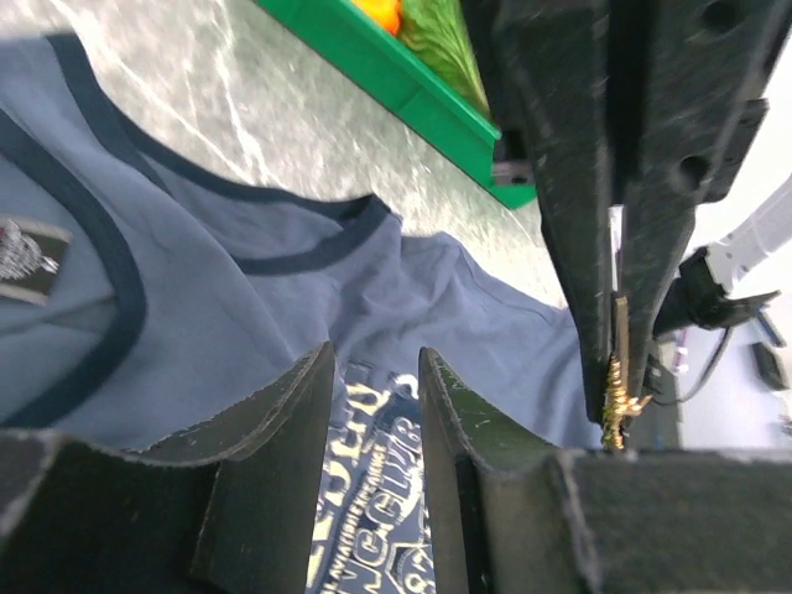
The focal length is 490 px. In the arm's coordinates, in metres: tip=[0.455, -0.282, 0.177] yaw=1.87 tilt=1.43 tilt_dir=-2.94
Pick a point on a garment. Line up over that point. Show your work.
Garment: pixel (249, 296)
Where the gripper would land: (225, 444)
Offset right in the image ≈ -0.008 m (measured in the arm's xy plane; from this camera angle, the point appears right of the landing spot)
Offset up in the image ≈ 0.075 m
Image right, in the arm's axes = (cos(yaw), sin(yaw)) = (cos(1.87), sin(1.87)) = (-0.295, 0.956)
Image up, in the arm's axes = (-sin(yaw), cos(yaw)) = (-0.956, -0.295)
Move = offset right · image right + offset up · image up = -0.008 · (-0.295, 0.956) + 0.075 · (-0.956, -0.295) = (-0.069, -0.030) m
Target = tip + move = (0.455, -0.282) + (-0.069, -0.030) = (0.386, -0.312) m
Distance to move = √((-0.069)² + (-0.030)²) = 0.075 m
Lined up before moving (within 0.02 m)? 0.075 ≥ 0.02, so no
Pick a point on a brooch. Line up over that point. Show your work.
Brooch: pixel (615, 399)
Where the gripper would land: (225, 444)
Offset right in the image ≈ 0.055 m
Offset up in the image ≈ -0.014 m (measured in the arm's xy plane; from this camera angle, the point appears above the landing spot)
Image right, in the arm's axes = (cos(yaw), sin(yaw)) = (cos(1.87), sin(1.87)) = (-0.295, 0.956)
Image up, in the arm's axes = (-sin(yaw), cos(yaw)) = (-0.956, -0.295)
Move = offset right · image right + offset up · image up = 0.055 · (-0.295, 0.956) + (-0.014) · (-0.956, -0.295) = (-0.003, 0.057) m
Target = tip + move = (0.455, -0.282) + (-0.003, 0.057) = (0.452, -0.225) m
Distance to move = √((-0.003)² + 0.057²) = 0.057 m
Lined up before moving (within 0.02 m)? 0.057 ≥ 0.02, so no
